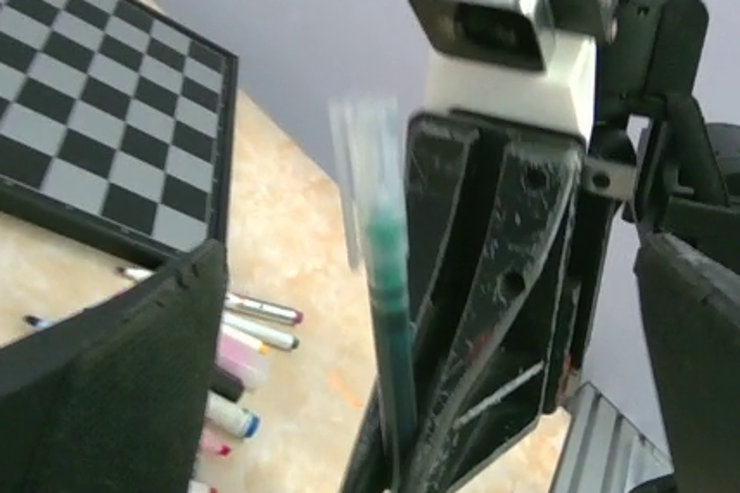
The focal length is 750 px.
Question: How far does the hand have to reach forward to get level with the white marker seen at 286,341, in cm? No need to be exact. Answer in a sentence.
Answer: Projected onto the approach axis, the distance from the fingertips to the white marker seen at 286,341 comes to 15 cm.

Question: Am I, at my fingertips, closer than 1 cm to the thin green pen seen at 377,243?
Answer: No

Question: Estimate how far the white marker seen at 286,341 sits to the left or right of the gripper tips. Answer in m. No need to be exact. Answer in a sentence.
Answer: The side-to-side move that centers the gripper on the white marker seen at 286,341 is 0.10 m left.

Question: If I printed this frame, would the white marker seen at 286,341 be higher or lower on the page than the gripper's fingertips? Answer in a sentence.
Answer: In the frame, the white marker seen at 286,341 appears lower than the gripper's fingertips.

